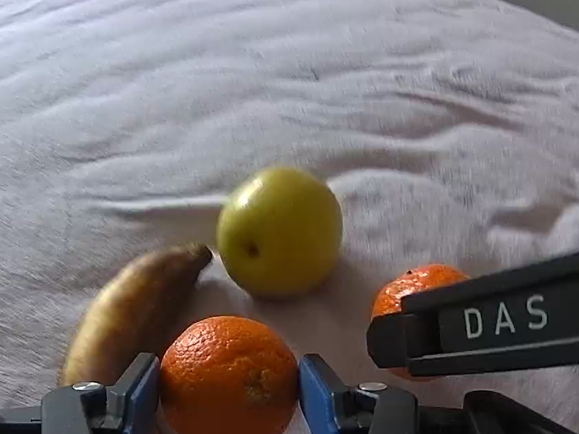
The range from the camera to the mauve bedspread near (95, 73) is four hundred sixty-one millimetres.
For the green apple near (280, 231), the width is sixty millimetres.
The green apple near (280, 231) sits two hundred twenty-six millimetres from the camera.
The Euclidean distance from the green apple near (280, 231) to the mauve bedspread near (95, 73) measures three hundred twenty-two millimetres.
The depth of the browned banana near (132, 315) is two hundred twelve millimetres.
